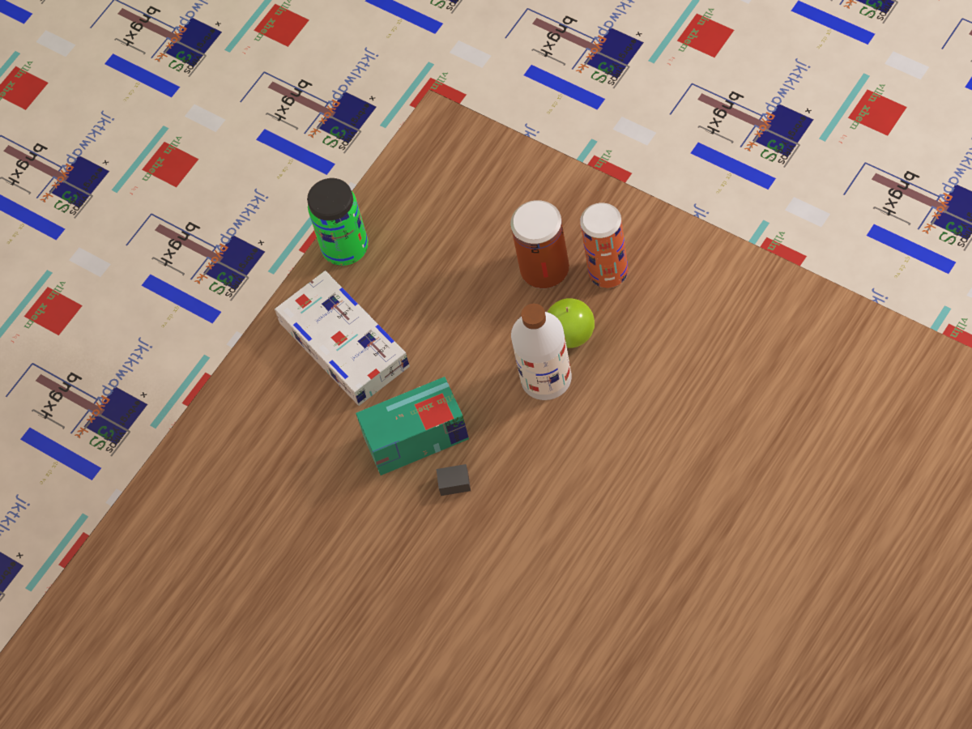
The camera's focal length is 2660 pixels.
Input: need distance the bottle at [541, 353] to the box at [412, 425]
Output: approx. 0.19 m
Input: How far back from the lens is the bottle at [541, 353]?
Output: approx. 3.35 m
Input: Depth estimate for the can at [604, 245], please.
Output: approx. 3.42 m
